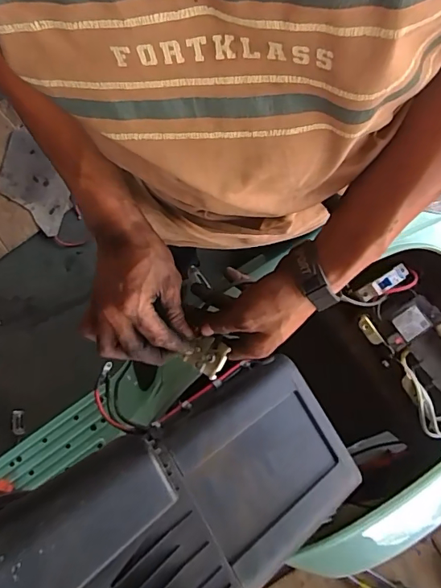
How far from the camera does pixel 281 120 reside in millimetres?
272

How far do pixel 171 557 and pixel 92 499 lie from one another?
0.459ft

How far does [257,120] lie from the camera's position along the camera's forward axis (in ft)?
0.89

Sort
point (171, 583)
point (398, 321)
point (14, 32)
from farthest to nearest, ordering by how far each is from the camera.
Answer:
point (398, 321) > point (171, 583) > point (14, 32)

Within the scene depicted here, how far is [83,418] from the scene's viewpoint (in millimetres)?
1023

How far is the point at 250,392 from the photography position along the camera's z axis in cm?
59.2

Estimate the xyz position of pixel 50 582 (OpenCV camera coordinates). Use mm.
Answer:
(-131, 218, 397)

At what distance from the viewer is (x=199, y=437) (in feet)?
1.82

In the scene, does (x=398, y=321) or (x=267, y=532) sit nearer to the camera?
(x=267, y=532)

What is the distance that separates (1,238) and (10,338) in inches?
12.23

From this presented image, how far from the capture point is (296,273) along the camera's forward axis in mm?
404

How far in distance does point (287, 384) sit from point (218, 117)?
16.12 inches

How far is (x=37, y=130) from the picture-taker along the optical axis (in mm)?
405

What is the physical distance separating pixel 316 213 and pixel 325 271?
0.12m

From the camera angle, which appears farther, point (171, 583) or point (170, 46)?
point (171, 583)

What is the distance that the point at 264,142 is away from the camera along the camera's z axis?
28.9 centimetres

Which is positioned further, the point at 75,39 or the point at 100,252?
the point at 100,252

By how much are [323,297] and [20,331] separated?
1.28 metres

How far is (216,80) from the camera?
0.25 metres

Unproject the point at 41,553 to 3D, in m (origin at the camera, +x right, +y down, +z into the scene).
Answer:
(-0.140, 0.198, 0.397)

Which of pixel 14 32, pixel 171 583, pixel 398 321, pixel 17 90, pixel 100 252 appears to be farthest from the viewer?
pixel 398 321

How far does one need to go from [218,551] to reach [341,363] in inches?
11.84

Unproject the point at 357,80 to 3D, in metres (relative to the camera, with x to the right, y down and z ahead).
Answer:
(0.071, -0.110, 0.221)
